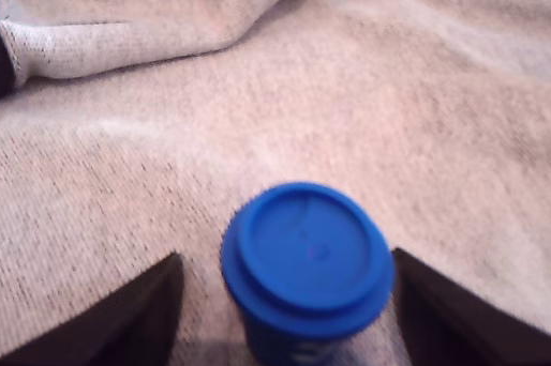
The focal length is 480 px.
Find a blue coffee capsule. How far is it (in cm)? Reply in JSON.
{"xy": [304, 262], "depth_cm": 9.2}
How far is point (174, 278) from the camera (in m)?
0.121
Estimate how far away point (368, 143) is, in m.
0.178
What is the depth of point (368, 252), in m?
0.095
